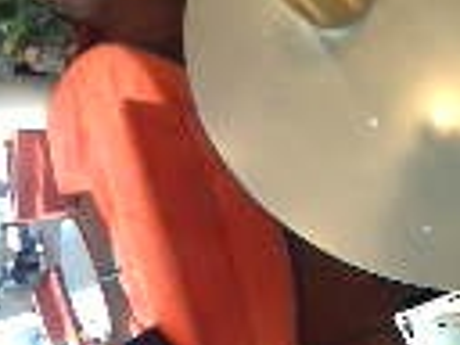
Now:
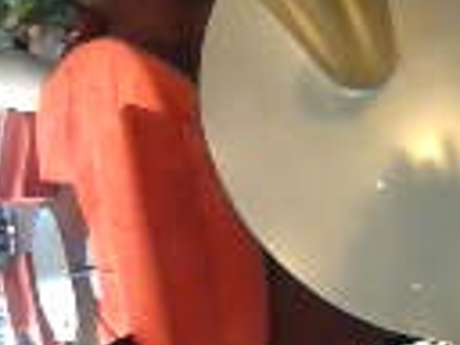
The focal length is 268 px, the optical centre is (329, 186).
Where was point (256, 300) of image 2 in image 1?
[280, 275]
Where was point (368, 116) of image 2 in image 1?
[354, 55]
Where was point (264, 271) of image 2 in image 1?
[285, 245]
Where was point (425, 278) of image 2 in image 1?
[439, 222]
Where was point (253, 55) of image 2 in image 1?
[235, 20]
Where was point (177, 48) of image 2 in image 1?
[172, 41]
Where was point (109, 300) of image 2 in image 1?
[136, 296]
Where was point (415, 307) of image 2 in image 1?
[429, 252]
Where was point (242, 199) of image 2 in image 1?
[240, 164]
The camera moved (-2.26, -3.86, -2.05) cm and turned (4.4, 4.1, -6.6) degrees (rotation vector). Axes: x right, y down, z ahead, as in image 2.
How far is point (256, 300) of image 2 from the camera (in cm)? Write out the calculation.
Match in image 1: (280, 275)
Lens distortion: too large to triangulate
Depth: about 103.6 cm
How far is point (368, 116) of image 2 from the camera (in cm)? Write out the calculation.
Match in image 1: (354, 55)
Lens distortion: too large to triangulate
Depth: about 34.6 cm
